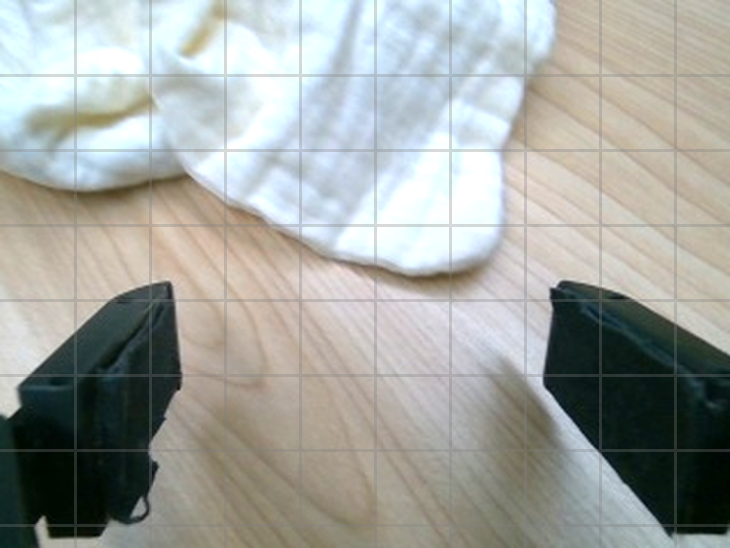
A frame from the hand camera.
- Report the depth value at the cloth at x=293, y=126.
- 4.9 in
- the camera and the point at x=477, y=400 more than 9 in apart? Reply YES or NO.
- NO
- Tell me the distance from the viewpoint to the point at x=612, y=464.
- 3.1 in
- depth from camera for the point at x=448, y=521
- 3.9 in
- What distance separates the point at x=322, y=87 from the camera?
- 4.9 in
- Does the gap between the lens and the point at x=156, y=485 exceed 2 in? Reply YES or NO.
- YES
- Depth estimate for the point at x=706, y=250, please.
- 5.1 in
